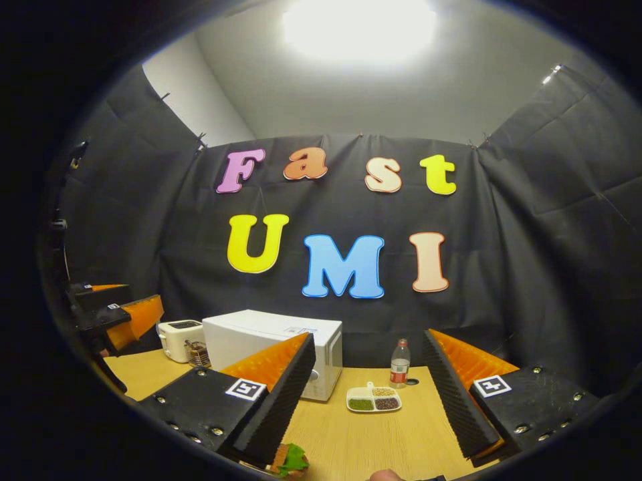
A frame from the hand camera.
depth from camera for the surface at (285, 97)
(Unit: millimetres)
1914
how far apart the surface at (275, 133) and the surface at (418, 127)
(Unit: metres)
1.801
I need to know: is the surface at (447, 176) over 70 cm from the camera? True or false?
True.
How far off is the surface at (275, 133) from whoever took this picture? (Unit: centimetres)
249.2
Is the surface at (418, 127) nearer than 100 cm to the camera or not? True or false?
False.
